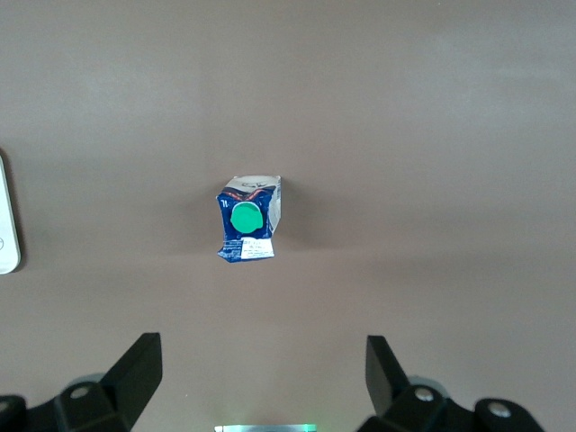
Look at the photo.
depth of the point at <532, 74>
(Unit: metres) The camera is 0.525m from the point at <532, 74>.
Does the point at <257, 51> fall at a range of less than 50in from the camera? yes
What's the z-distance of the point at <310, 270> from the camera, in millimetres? 592mm from the camera.
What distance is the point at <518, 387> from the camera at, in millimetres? Close to 646mm.
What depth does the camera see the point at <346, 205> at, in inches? It's 22.4in away.
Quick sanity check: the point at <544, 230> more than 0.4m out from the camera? yes
